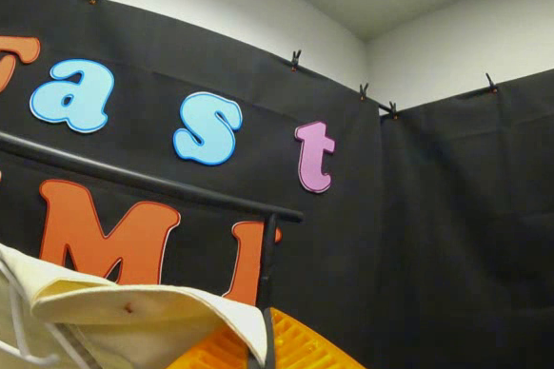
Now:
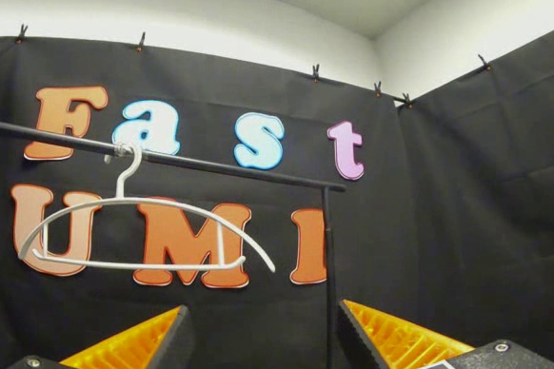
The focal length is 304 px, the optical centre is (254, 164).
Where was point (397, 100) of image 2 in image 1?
[382, 108]
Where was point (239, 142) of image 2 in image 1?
[182, 126]
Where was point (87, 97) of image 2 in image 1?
[17, 48]
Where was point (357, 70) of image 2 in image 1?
[342, 69]
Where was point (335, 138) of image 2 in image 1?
[303, 140]
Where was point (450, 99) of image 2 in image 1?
[444, 118]
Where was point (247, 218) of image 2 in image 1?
[173, 223]
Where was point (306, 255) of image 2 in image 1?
[242, 275]
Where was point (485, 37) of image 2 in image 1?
[494, 60]
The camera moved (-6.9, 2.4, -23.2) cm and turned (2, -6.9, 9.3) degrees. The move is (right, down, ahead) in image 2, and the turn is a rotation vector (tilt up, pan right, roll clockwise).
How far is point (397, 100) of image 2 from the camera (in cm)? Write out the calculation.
Match in image 1: (382, 108)
Lens distortion: too large to triangulate
Depth by eye ≈ 158.4 cm
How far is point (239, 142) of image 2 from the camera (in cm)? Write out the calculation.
Match in image 1: (182, 126)
Lens distortion: too large to triangulate
Depth by eye ≈ 113.8 cm
